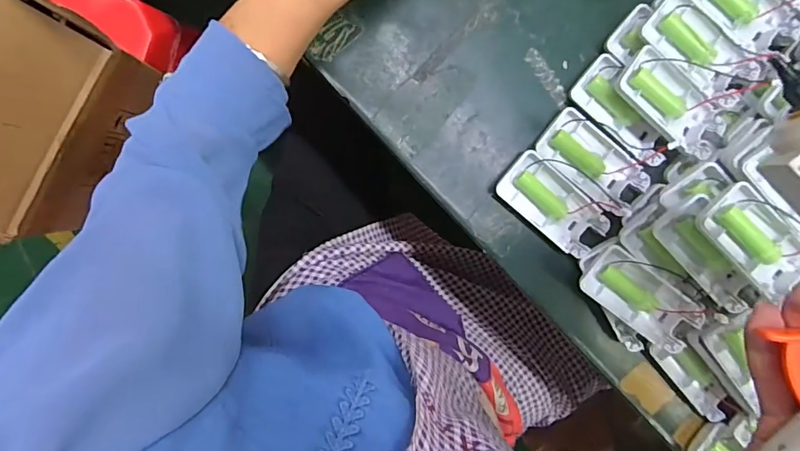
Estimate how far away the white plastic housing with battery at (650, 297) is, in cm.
37.8
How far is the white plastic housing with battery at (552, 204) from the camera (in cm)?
38.7
